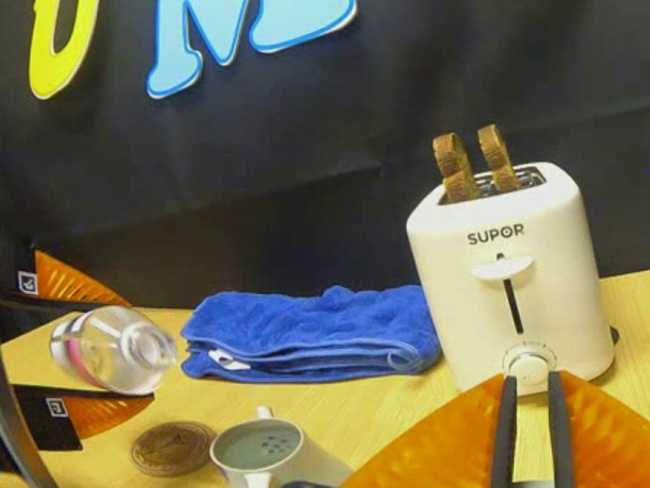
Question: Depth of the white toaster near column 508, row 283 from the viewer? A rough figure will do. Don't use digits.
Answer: twenty-seven centimetres

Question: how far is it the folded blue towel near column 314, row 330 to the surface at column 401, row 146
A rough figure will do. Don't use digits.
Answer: twenty-five centimetres

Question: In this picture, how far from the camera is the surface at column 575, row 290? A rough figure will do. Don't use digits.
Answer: twenty-six centimetres

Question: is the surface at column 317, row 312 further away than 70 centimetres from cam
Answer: nope

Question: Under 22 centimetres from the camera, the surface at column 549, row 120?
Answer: nope

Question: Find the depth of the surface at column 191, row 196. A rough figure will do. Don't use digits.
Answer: sixty-five centimetres

